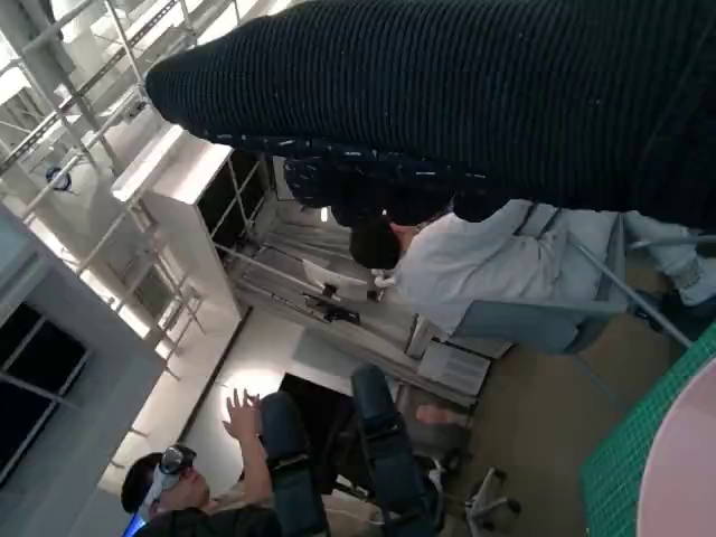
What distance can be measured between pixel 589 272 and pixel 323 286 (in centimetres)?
270.1

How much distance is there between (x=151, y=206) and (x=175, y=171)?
0.337 meters

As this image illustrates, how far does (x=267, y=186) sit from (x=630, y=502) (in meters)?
5.195

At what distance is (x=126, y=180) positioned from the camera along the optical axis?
2.698 metres

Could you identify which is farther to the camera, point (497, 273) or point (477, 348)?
point (477, 348)

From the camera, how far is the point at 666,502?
28.0 cm

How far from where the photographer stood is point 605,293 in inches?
51.50

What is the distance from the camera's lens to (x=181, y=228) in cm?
351.4

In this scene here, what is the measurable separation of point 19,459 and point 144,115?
8.162ft

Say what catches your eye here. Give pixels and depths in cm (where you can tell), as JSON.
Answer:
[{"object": "bowl", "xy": [685, 471], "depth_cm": 28.1}, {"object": "glove", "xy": [448, 101]}]

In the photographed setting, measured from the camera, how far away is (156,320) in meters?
4.011

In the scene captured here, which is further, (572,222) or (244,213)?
(244,213)

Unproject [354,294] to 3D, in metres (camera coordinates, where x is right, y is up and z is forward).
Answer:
(-0.023, -0.244, 3.928)

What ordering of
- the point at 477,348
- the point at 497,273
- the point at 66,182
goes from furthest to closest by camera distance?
the point at 477,348 → the point at 66,182 → the point at 497,273

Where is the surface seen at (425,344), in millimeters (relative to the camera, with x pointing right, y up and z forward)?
(665, -745, 4345)

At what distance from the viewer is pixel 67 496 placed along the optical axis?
3.076m

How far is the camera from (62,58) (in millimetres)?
2469

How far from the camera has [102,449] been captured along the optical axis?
325.3 centimetres
